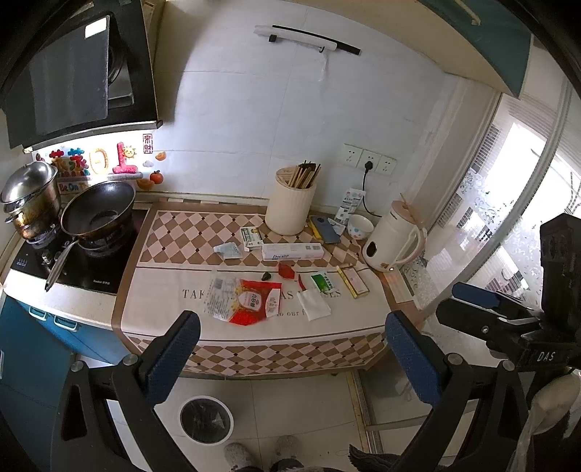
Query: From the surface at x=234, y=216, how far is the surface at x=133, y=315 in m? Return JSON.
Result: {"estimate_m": 0.52}
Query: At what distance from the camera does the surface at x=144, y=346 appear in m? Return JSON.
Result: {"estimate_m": 0.49}
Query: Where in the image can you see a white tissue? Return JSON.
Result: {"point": [314, 309]}
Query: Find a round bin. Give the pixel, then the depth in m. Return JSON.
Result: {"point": [206, 419], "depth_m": 0.79}
